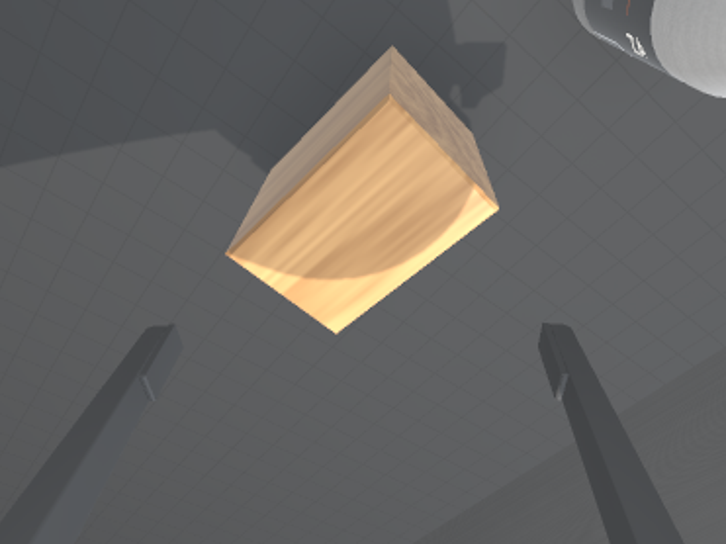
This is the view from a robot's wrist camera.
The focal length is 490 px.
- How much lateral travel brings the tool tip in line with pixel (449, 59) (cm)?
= right by 3.0
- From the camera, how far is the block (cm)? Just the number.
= 16.3
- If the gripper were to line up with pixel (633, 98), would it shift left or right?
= right
